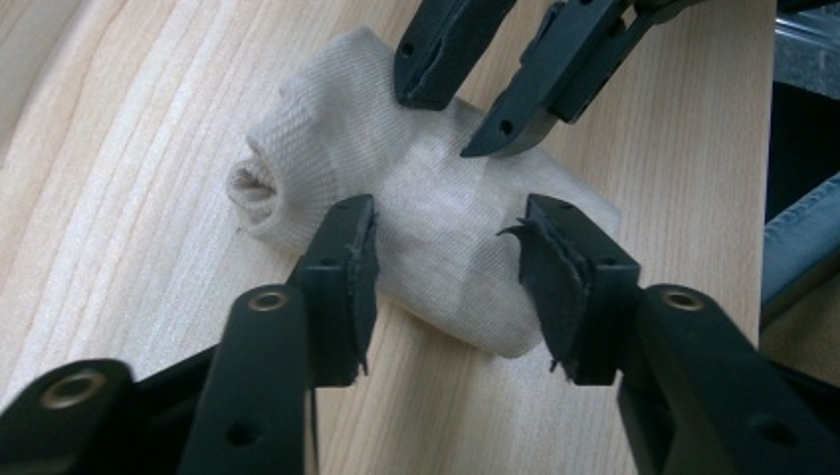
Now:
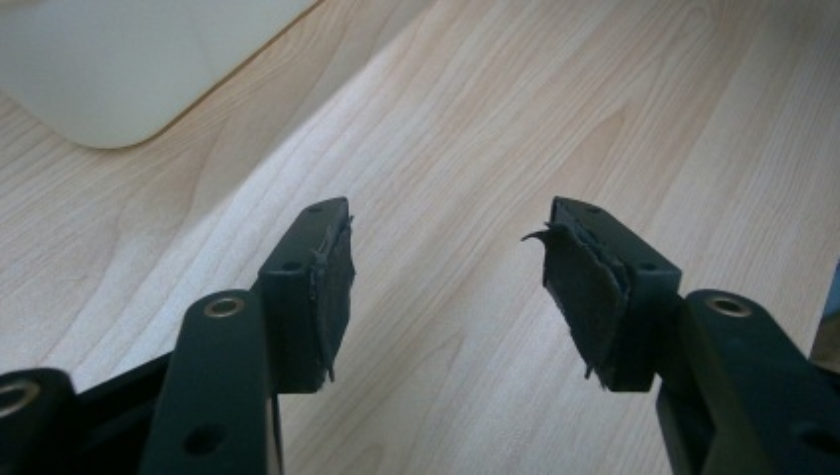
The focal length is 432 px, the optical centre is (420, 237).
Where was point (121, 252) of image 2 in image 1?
out of view
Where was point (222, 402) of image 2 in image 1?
on the gripper
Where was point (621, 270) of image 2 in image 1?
on the gripper
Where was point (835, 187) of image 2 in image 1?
[728, 234]
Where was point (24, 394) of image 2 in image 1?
on the gripper
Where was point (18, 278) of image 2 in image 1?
out of view
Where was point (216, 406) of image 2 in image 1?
on the gripper
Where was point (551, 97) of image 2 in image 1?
[246, 268]
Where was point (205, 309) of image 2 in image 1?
on the gripper
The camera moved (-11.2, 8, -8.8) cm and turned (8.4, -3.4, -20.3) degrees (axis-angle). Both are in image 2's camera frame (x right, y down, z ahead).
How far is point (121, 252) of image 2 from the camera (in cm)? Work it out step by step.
In image 1: out of view, so can't triangulate
Depth by eye ≈ 16.0 cm
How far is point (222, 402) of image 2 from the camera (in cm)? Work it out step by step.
In image 1: it moves with the camera, so can't triangulate
Depth by eye ≈ 5.5 cm
